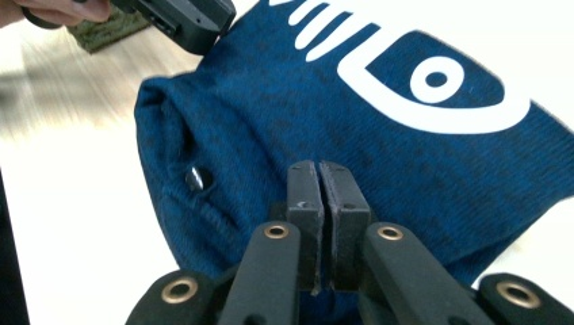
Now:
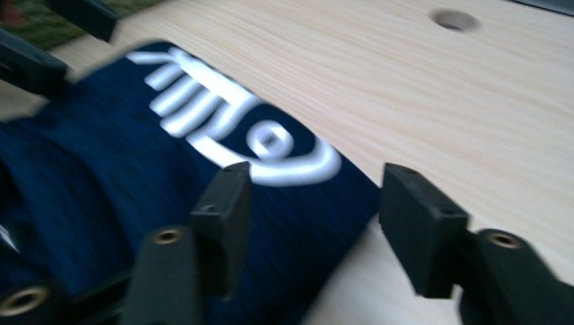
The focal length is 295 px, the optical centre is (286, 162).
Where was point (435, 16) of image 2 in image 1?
out of view
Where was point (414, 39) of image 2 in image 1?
out of view
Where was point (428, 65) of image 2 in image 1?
out of view
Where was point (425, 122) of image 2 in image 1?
out of view
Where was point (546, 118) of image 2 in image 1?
out of view
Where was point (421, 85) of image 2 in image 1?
out of view
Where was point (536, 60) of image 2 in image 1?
out of view
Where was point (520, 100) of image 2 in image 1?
out of view
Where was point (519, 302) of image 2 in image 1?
on the gripper
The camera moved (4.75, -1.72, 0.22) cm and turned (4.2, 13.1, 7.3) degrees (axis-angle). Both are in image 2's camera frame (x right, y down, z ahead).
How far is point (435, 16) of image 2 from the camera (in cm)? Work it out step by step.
In image 1: out of view, so can't triangulate
Estimated depth ≈ 33.4 cm
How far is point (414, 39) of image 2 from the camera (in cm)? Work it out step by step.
In image 1: out of view, so can't triangulate
Estimated depth ≈ 29.5 cm
